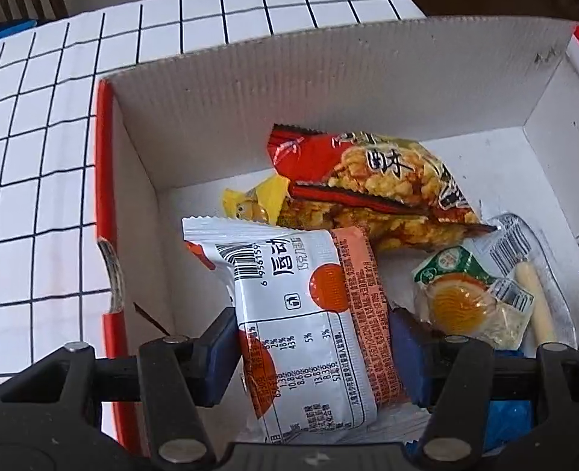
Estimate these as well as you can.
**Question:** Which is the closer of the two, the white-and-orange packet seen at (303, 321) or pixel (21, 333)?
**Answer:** white-and-orange packet seen at (303, 321)

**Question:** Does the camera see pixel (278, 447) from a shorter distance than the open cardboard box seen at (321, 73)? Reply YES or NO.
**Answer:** YES.

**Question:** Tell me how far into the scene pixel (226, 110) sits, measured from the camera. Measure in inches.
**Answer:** 9.2

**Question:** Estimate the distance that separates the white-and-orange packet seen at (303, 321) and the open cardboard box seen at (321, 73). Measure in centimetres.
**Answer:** 13.9

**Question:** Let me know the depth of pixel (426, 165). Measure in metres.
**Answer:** 0.207

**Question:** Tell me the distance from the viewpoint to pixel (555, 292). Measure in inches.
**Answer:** 8.5

